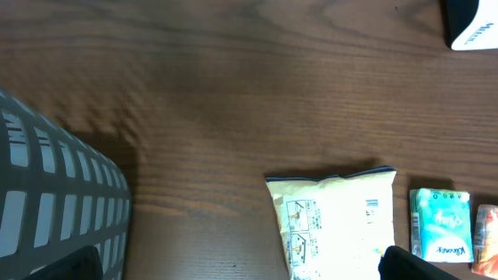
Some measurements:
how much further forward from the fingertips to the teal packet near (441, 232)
16.0 cm
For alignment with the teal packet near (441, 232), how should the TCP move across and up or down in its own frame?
right 20.7 cm, down 12.1 cm
